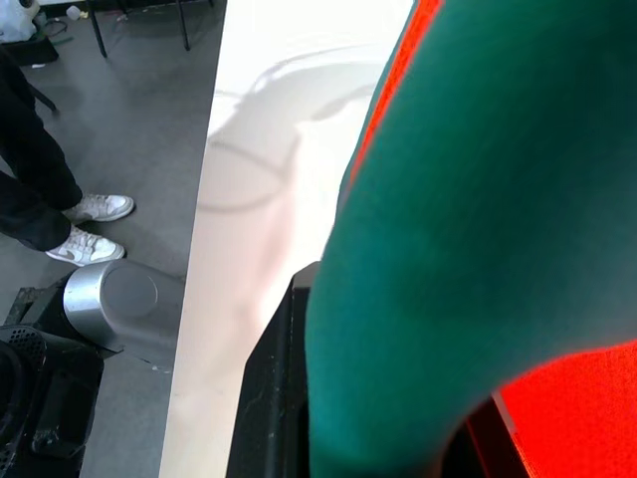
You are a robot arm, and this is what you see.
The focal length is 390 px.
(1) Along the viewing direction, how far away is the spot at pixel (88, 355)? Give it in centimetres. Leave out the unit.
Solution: 28.9
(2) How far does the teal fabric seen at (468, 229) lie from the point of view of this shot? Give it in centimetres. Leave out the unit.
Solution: 5.8
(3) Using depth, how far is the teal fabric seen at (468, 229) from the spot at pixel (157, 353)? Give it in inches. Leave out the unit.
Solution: 14.5
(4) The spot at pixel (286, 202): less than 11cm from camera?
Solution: no
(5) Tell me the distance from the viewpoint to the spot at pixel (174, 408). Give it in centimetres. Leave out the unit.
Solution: 20.5
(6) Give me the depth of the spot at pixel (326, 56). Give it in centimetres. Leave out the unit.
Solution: 37.9
